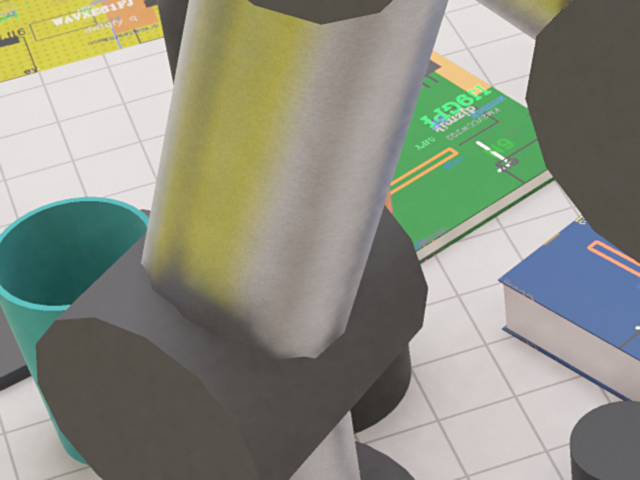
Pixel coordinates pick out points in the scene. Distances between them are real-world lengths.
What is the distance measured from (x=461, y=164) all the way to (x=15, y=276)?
10.67 inches

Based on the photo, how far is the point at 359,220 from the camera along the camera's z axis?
0.765 m

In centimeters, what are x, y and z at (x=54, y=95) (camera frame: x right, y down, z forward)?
(-15.5, -8.4, 128.1)

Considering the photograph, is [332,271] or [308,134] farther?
[332,271]

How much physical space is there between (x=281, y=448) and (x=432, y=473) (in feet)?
0.702

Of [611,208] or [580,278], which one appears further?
[580,278]

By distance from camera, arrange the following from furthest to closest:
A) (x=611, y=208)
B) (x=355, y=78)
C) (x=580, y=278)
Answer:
(x=580, y=278) → (x=355, y=78) → (x=611, y=208)

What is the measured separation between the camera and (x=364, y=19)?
672 millimetres

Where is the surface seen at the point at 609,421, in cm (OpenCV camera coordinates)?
(13.0, 8.2, 99.1)

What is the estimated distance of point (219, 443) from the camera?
812 millimetres

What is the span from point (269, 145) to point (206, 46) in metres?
0.039

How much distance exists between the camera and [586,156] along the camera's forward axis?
63.2cm

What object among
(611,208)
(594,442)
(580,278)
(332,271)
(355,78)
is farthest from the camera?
(580,278)

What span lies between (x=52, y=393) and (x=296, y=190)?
0.578 feet

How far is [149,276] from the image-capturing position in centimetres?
82.0

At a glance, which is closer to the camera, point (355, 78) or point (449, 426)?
point (355, 78)

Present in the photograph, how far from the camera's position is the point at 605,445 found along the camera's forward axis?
98.0 centimetres

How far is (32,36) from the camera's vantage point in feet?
9.796

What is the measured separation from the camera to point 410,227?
113.7 centimetres

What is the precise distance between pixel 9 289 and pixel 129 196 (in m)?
0.198

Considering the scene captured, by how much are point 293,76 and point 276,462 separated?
184 millimetres

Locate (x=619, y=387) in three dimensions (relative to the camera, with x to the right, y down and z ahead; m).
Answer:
(0.142, 0.070, 1.040)

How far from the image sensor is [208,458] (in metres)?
0.823
